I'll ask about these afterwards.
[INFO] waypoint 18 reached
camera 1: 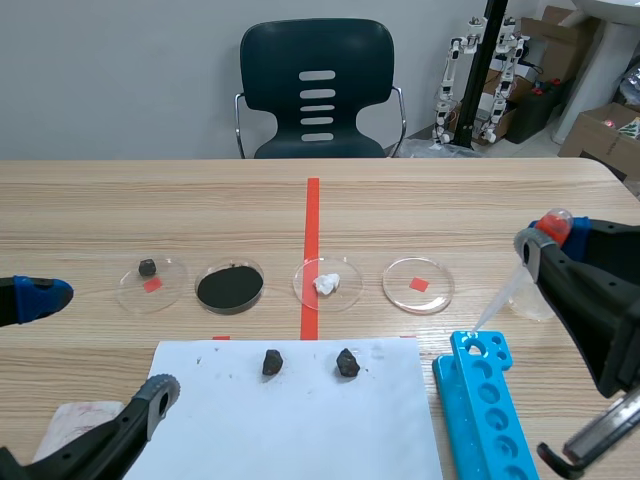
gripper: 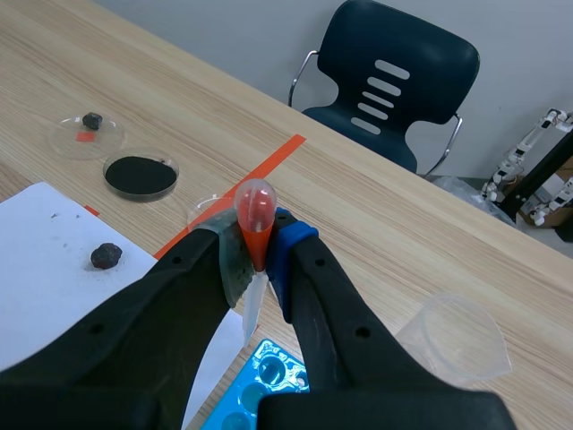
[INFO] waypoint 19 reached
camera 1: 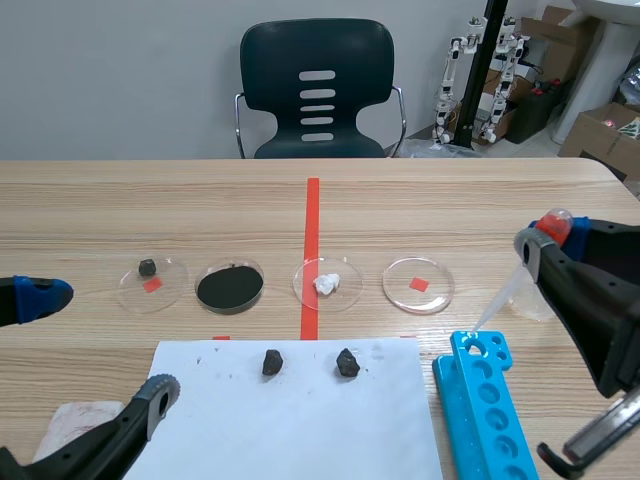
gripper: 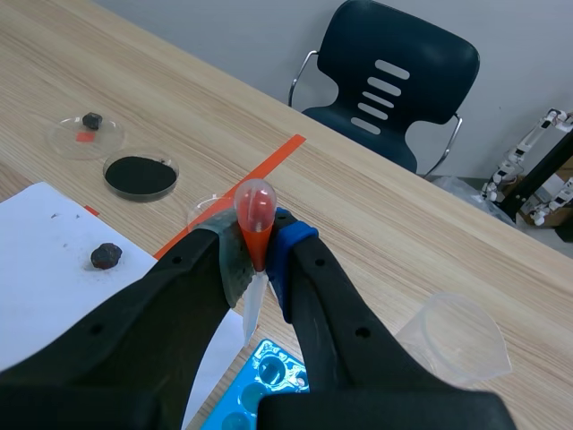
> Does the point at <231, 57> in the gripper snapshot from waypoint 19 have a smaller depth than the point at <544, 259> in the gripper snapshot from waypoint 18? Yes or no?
no
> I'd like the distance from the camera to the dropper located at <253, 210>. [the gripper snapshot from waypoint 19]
4.0 inches
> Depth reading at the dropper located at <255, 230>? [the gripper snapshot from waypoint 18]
4.2 inches
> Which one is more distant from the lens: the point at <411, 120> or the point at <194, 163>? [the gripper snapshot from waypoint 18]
the point at <411, 120>
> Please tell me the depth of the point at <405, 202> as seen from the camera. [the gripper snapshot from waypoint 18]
21.1 inches
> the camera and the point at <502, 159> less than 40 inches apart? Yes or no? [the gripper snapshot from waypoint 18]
no
